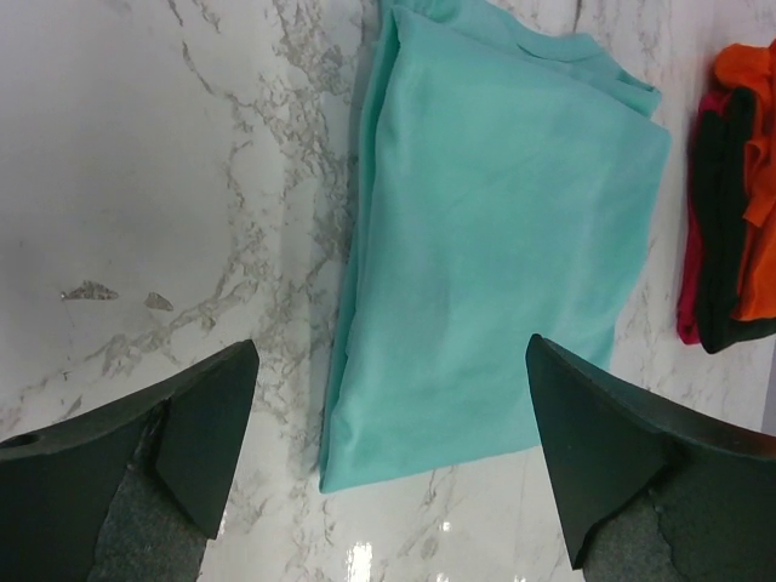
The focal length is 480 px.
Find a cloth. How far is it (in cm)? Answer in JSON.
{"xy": [500, 233], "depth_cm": 21.9}
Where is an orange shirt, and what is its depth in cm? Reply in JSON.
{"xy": [742, 66], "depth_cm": 36.3}
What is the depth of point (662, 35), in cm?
34.4
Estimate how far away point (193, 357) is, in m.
0.171
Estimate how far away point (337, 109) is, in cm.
19.3
